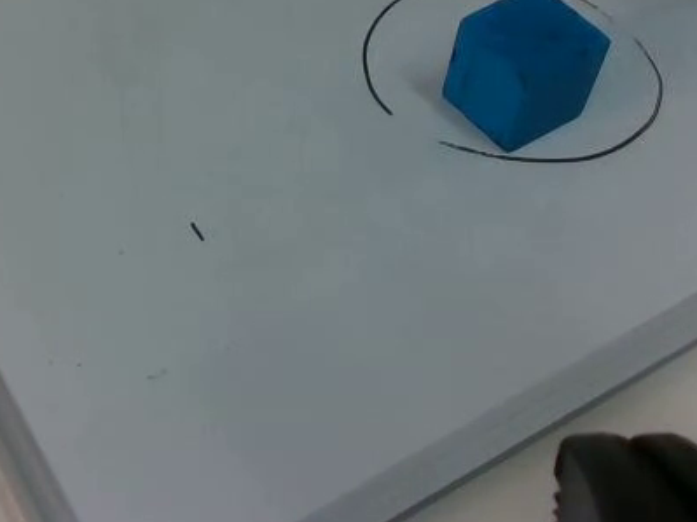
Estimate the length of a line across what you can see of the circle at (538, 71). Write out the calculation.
Actual span ≈ 14.9 cm
Edge pixels: (366, 37), (663, 96)
Span in pixels = √((663 - 366)² + (96 - 37)²) = 303 px
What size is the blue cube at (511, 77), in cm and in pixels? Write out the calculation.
Actual span ≈ 6.7 cm
Edge pixels: (473, 121), (573, 9)
Span in pixels = √((573 - 473)² + (121 - 9)²) = 150 px
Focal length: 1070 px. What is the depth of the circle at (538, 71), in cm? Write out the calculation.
Distance = focal length · actual span / span in pixels = 1070 · 14.9 / 303 = 52.6 cm
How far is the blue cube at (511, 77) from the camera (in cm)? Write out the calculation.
Distance = focal length · actual span / span in pixels = 1070 · 6.7 / 150 = 47.8 cm
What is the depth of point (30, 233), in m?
0.481
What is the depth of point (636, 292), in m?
0.461
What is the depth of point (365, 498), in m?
0.399
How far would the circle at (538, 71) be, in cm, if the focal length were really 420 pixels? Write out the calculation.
Distance = focal length · actual span / span in pixels = 420 · 14.9 / 303 = 20.7 cm
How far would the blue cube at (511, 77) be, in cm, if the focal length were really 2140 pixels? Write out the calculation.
Distance = focal length · actual span / span in pixels = 2140 · 6.7 / 150 = 95.6 cm
